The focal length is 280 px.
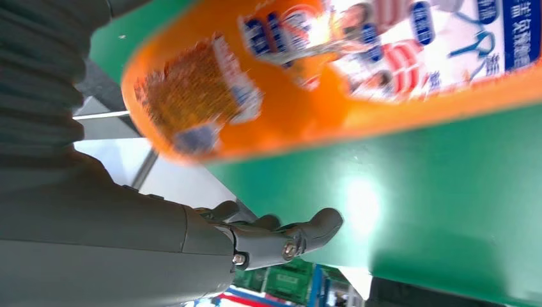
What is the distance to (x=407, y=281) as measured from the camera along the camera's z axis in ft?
1.80

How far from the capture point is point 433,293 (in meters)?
0.54

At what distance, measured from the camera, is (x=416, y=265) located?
462 mm

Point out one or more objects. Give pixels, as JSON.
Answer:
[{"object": "orange bottle", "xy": [306, 95]}]

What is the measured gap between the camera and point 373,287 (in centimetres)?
58.3

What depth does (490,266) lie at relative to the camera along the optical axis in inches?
14.90

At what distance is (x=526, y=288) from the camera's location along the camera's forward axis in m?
0.40
